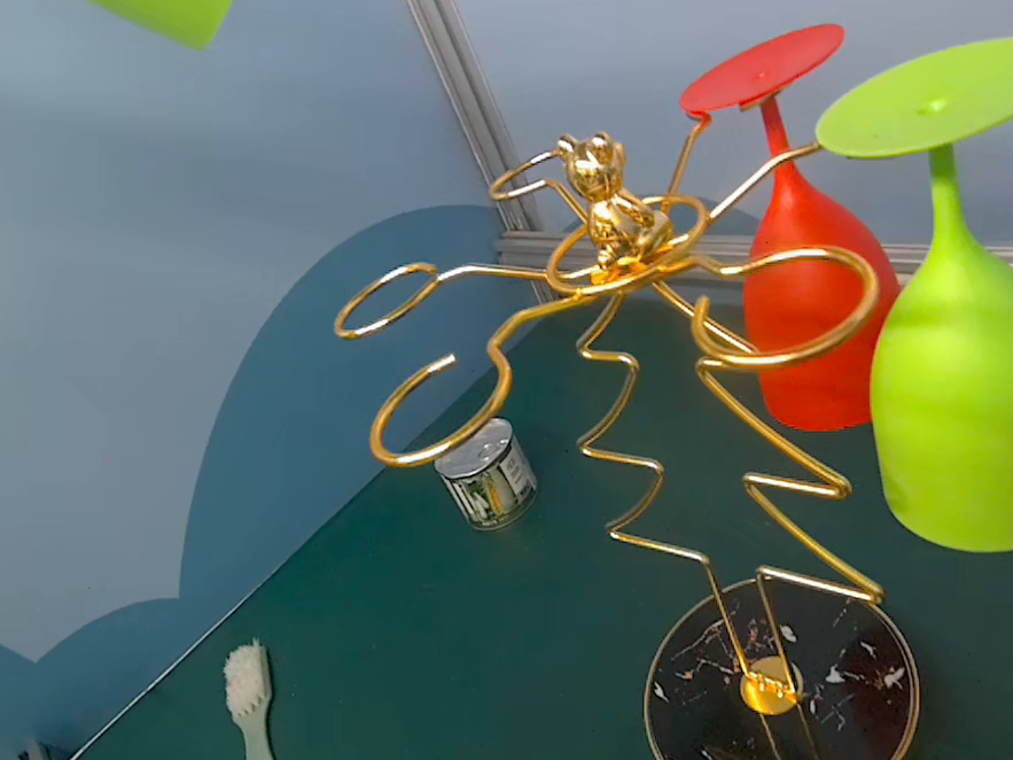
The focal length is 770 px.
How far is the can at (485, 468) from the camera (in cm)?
65.4
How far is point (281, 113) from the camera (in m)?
0.788
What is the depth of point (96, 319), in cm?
71.4
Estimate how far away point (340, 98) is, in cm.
82.4
